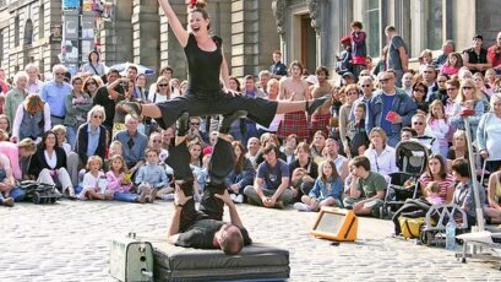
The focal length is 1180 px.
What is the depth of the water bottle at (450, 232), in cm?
1279.7
